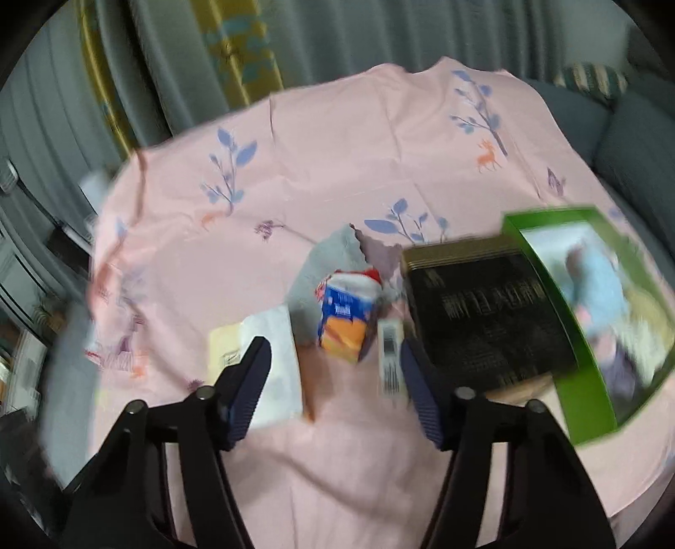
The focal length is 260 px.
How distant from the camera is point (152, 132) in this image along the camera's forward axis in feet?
2.37

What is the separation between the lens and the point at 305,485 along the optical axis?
6.92 inches

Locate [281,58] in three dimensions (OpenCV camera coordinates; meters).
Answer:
(-0.206, -0.779, 0.666)

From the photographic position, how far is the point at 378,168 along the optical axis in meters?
0.49

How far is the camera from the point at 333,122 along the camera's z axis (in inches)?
18.68

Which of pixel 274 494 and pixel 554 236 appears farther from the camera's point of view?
pixel 554 236

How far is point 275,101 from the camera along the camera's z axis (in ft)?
1.56

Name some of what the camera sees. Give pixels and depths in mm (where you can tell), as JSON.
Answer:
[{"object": "tissue pack", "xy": [270, 338]}, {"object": "small packet", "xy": [344, 320], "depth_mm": 242}, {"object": "dark lid", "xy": [484, 317], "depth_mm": 164}, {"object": "green box", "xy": [591, 392]}]

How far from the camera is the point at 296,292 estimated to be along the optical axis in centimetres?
31.9

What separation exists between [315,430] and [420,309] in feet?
0.51

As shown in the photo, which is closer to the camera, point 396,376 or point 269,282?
point 396,376

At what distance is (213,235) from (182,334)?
0.23 meters

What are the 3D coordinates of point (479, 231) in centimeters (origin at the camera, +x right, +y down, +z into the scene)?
(21.2, -6.7, 34.5)

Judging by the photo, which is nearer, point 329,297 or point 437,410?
point 437,410

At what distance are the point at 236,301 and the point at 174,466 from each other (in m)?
0.25

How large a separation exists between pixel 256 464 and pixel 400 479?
14.0 cm

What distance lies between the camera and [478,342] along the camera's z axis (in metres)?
0.15

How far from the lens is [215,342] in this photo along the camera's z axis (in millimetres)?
254
